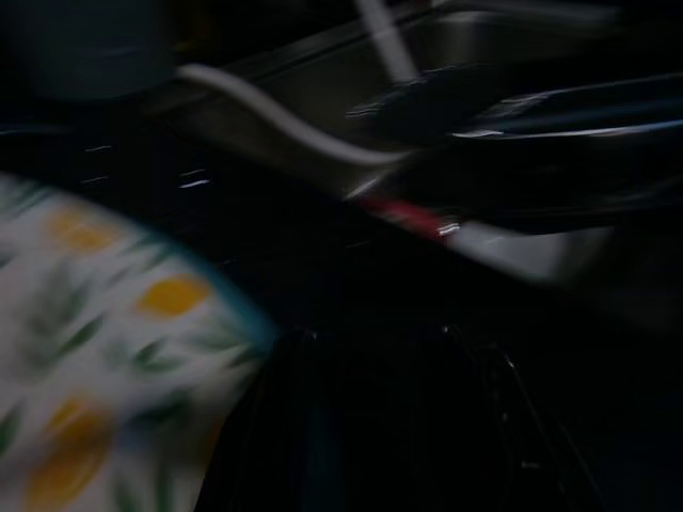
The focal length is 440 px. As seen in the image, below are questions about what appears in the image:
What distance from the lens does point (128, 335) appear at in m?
0.120

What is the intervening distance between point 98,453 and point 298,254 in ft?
0.272

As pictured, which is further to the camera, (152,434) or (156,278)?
(156,278)

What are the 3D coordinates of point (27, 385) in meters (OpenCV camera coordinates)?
(-0.081, 0.033, 0.109)

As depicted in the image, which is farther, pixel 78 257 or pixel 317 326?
pixel 78 257

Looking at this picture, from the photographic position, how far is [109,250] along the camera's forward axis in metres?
0.147

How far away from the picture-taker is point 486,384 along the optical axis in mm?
79

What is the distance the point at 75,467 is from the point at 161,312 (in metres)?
0.045

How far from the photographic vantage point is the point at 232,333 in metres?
0.125

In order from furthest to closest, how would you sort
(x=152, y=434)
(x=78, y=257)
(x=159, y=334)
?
1. (x=78, y=257)
2. (x=159, y=334)
3. (x=152, y=434)

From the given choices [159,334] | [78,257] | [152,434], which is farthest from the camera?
[78,257]

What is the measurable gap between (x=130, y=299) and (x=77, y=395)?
32 mm

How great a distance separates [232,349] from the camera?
11.9 centimetres

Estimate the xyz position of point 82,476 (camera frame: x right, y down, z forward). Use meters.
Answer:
(-0.058, 0.048, 0.094)

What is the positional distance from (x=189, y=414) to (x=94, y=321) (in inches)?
1.69

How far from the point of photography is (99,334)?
0.120 metres

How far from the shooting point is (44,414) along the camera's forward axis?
103mm

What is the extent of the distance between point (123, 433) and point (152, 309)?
38 millimetres

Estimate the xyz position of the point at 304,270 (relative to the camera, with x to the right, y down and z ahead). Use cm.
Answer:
(-1.4, 0.5, 14.9)

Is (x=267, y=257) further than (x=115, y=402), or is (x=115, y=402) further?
(x=267, y=257)

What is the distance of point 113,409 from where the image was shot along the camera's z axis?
105mm

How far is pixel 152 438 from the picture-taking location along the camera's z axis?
100 millimetres
